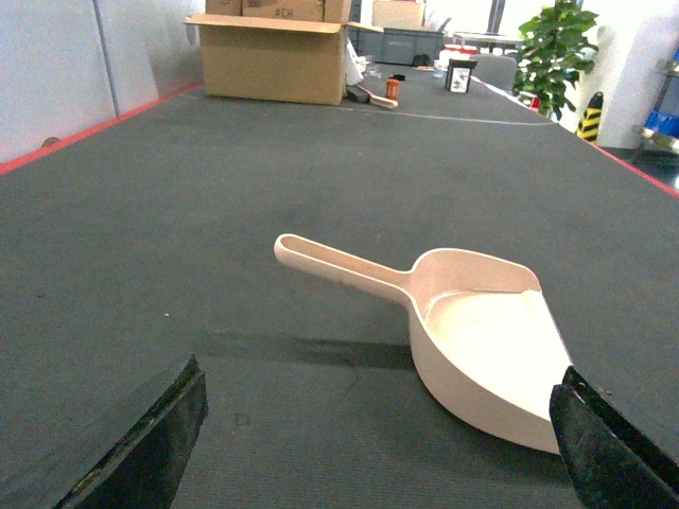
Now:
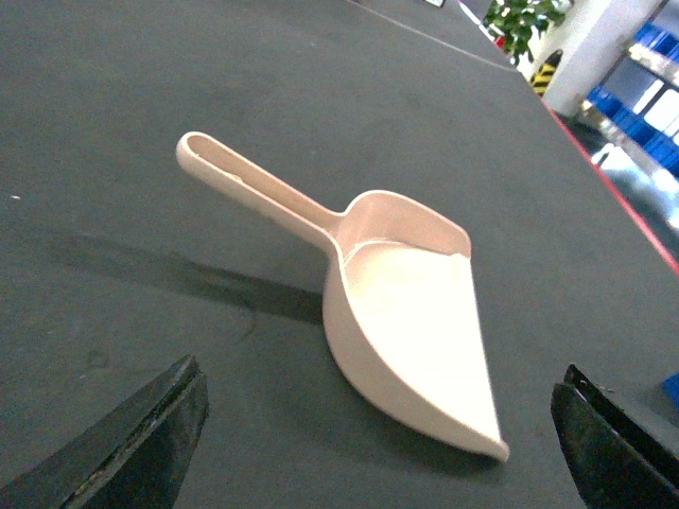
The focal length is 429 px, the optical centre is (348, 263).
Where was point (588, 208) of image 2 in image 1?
[662, 224]
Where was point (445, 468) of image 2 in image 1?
[559, 477]
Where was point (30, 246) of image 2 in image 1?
[181, 346]
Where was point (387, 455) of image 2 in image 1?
[499, 471]
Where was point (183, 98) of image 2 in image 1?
[267, 220]
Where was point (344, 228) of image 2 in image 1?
[415, 284]
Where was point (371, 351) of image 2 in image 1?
[458, 372]
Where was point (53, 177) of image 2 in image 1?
[188, 296]
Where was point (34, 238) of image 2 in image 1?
[183, 340]
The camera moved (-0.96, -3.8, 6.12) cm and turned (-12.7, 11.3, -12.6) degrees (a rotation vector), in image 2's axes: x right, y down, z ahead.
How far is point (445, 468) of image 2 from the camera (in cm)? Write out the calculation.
Match in image 1: (559, 477)
Lens distortion: small
With the camera's turn undone = (559, 477) rotated by (12.7, -11.3, 12.6) degrees = (416, 386)
Disparity in y = 386 - 468 = -82 px
Pixels from centre = 386 - 263 = 123 px
Depth = (focal length * move down - pixels from centre * move ahead) / disparity = (429 * (-3.8) - 123 * 6.12) / (-82) = (-1630.2 - 752.76) / (-82) = -2382.96 / (-82) = 29.1 cm
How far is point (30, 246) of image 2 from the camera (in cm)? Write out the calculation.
Match in image 1: (181, 346)
Lens distortion: small
With the camera's turn undone = (181, 346) rotated by (12.7, -11.3, 12.6) degrees = (71, 202)
Disparity in y = 202 - 246 = -44 px
Pixels from centre = 202 - 263 = -61 px
Depth = (focal length * move down - pixels from centre * move ahead) / disparity = (429 * (-3.8) - (-61) * 6.12) / (-44) = (-1630.2 - (-373.32)) / (-44) = -1256.88 / (-44) = 28.6 cm
